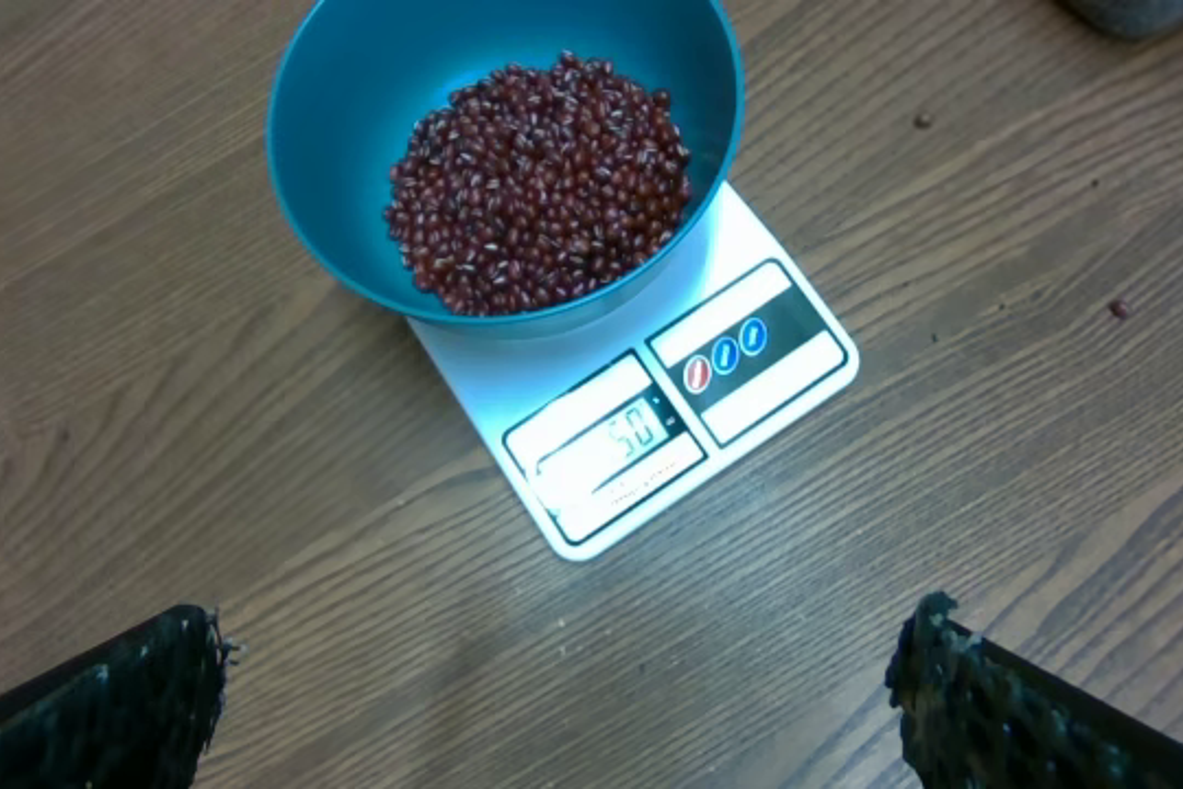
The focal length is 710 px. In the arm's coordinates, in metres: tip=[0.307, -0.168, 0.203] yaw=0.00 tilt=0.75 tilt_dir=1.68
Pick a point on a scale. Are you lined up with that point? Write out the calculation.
Scale: pixel (500, 360)
Spot straight below the gripper: (614, 623)
Offset right in the image ~ -0.047 m
Offset up in the image ~ 0.108 m
Image right, in the arm's axes = (cos(yaw), sin(yaw)) = (cos(0.00), sin(0.00)) = (1.000, 0.000)
Image up, in the arm's axes = (-sin(yaw), cos(yaw)) = (0.000, 1.000)
Move = offset right * image right + offset up * image up = -0.047 * (1.000, 0.000) + 0.108 * (0.000, 1.000) = (-0.047, 0.108) m
New position = tip + move = (0.307, -0.168) + (-0.047, 0.108) = (0.260, -0.060) m
Length of the move = sqrt((-0.047)**2 + 0.108**2) = 0.118 m
Lined up (within 0.02 m)? 0.118 >= 0.02, so no
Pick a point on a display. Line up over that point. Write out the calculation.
Display: pixel (618, 439)
Spot straight below the gripper: (614, 623)
Offset right in the image ~ 0.003 m
Offset up in the image ~ 0.074 m
Image right, in the arm's axes = (cos(yaw), sin(yaw)) = (cos(0.00), sin(0.00)) = (1.000, 0.000)
Image up, in the arm's axes = (-sin(yaw), cos(yaw)) = (0.000, 1.000)
Move = offset right * image right + offset up * image up = 0.003 * (1.000, 0.000) + 0.074 * (0.000, 1.000) = (0.003, 0.074) m
New position = tip + move = (0.307, -0.168) + (0.003, 0.074) = (0.310, -0.094) m
Length of the move = sqrt(0.003**2 + 0.074**2) = 0.074 m
Lined up already (within 0.02 m)? 0.074 >= 0.02, so no
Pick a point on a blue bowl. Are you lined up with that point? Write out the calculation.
Blue bowl: pixel (338, 132)
Spot straight below the gripper: (614, 623)
Offset right in the image ~ -0.107 m
Offset up in the image ~ 0.188 m
Image right, in the arm's axes = (cos(yaw), sin(yaw)) = (cos(0.00), sin(0.00)) = (1.000, 0.000)
Image up, in the arm's axes = (-sin(yaw), cos(yaw)) = (0.000, 1.000)
Move = offset right * image right + offset up * image up = -0.107 * (1.000, 0.000) + 0.188 * (0.000, 1.000) = (-0.107, 0.188) m
New position = tip + move = (0.307, -0.168) + (-0.107, 0.188) = (0.200, 0.020) m
Length of the move = sqrt((-0.107)**2 + 0.188**2) = 0.216 m
Lined up (within 0.02 m)? 0.216 >= 0.02, so no
